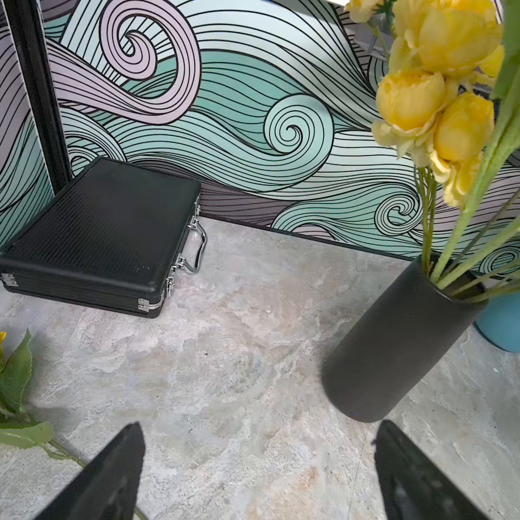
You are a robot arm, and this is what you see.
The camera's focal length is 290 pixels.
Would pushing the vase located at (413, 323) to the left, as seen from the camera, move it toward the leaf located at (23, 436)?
Yes.
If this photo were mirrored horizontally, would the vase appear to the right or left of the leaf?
Left.
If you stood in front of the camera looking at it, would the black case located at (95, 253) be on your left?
No.
